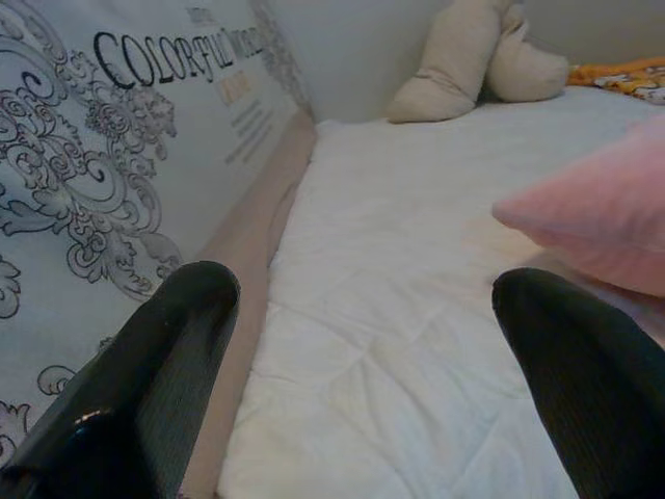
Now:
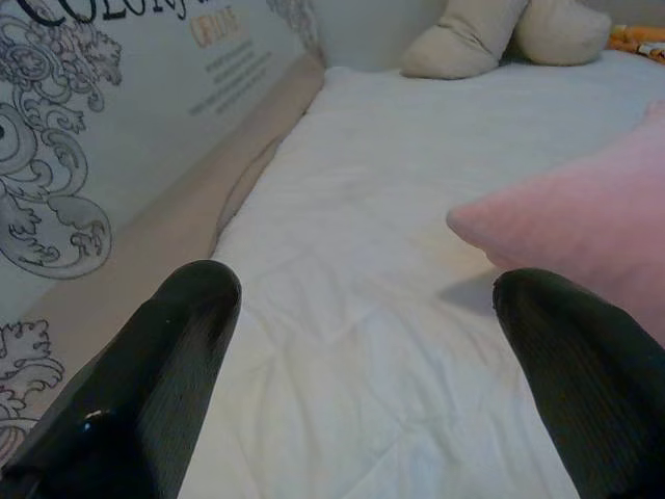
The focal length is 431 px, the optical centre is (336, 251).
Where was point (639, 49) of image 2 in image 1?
[595, 82]
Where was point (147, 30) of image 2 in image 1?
[188, 91]
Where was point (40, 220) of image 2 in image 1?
[135, 253]
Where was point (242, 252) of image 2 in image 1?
[297, 279]
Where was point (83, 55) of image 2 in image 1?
[149, 112]
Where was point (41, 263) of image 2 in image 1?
[140, 292]
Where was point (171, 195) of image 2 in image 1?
[222, 235]
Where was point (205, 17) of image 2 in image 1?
[226, 80]
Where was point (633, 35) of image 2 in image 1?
[586, 73]
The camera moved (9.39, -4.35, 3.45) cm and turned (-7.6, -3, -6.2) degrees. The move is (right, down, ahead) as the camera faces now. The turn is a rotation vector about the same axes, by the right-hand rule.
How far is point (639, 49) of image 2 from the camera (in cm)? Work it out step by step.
Match in image 1: (595, 82)
Lens distortion: small
With the camera's turn undone = (595, 82) rotated by (7.6, 3, 6.2) degrees = (666, 38)
Shift in x = 666 - 639 = 27 px
Pixels from centre = 666 - 336 = 330 px
Depth = (focal length * move right - pixels from centre * move ahead) / shift = (431 * 9.39 - 330 * 3.45) / 27 = (4047.09 - 1138.5) / 27 = 2908.59 / 27 = 107.7 cm
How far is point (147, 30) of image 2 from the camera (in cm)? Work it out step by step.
Match in image 1: (188, 91)
Lens distortion: small
With the camera's turn undone = (188, 91) rotated by (7.6, 3, 6.2) degrees = (226, 10)
Shift in x = 226 - 147 = 79 px
Pixels from centre = 226 - 336 = -110 px
Depth = (focal length * move right - pixels from centre * move ahead) / shift = (431 * 9.39 - (-110) * 3.45) / 79 = (4047.09 - (-379.5)) / 79 = 4426.59 / 79 = 56.0 cm
